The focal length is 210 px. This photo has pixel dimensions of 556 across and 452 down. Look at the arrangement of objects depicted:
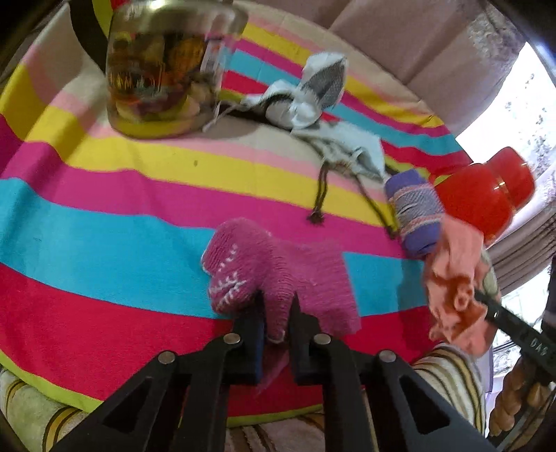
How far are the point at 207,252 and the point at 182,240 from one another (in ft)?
0.114

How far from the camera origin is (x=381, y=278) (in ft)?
0.679

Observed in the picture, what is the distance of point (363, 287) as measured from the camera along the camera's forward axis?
0.626 ft

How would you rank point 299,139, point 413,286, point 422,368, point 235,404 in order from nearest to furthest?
point 235,404 → point 422,368 → point 413,286 → point 299,139

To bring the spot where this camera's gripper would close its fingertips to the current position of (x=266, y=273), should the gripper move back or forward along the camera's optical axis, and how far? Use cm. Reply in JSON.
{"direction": "back", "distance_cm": 2.0}

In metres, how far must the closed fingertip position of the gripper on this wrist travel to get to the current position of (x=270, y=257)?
0.030

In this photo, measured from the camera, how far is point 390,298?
199 mm

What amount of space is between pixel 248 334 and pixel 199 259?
77mm

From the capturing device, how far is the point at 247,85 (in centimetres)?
30.4

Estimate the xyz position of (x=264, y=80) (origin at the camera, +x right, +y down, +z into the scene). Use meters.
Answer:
(-0.019, -0.301, 0.327)

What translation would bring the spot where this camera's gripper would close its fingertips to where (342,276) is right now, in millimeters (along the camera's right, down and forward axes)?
(45, -9, 7)

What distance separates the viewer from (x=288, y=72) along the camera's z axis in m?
0.353

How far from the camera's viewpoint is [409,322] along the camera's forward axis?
0.195 m

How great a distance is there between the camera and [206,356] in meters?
0.069

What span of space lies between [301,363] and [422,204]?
0.872ft

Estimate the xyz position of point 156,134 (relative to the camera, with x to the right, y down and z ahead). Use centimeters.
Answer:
(-11.8, -10.5, 17.2)

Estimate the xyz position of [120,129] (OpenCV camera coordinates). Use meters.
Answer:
(-0.162, -0.114, 0.159)

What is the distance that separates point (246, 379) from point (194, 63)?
8.38 inches

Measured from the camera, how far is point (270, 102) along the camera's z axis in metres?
0.225

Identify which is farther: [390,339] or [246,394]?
[390,339]

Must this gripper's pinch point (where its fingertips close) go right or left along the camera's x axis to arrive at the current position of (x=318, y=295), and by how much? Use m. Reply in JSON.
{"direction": "right", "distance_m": 0.027}

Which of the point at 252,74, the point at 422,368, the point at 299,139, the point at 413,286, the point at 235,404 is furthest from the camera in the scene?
the point at 252,74

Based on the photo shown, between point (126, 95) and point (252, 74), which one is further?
point (252, 74)

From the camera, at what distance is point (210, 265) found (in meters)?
0.121

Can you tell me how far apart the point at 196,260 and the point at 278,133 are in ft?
0.664

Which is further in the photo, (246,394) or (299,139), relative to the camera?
(299,139)

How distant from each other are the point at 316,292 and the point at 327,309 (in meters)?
0.014
